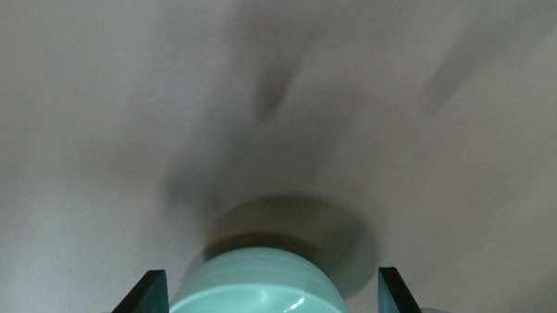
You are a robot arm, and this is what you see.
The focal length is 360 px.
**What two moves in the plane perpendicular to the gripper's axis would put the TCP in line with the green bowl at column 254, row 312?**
2.2 centimeters to the left / 8.5 centimeters down

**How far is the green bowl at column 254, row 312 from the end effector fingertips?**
13.7 centimeters

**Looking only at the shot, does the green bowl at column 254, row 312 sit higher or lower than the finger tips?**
lower

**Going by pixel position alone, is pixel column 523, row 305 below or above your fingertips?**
below

